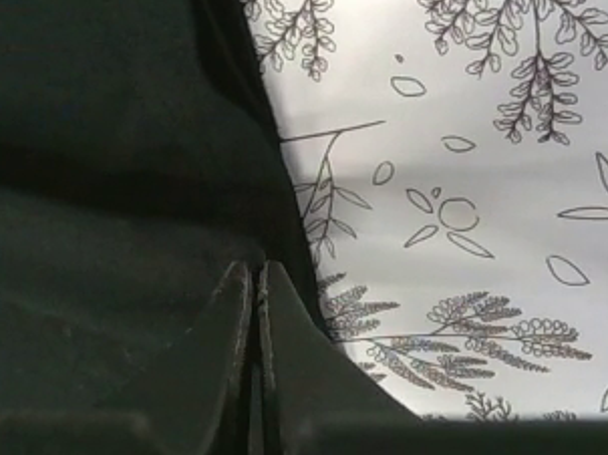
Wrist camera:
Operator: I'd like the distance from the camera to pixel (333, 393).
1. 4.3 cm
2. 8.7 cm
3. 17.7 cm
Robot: 2.
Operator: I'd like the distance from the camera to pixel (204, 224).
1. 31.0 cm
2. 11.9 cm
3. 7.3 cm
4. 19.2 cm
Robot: 4.
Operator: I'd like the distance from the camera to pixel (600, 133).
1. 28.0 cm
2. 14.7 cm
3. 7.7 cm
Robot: 2.
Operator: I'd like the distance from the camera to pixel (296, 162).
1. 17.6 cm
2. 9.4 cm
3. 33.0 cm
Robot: 1.
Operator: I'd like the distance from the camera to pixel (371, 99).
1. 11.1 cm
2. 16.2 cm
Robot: 2.
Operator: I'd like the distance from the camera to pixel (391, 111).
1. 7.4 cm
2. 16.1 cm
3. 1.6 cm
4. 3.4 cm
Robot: 2.
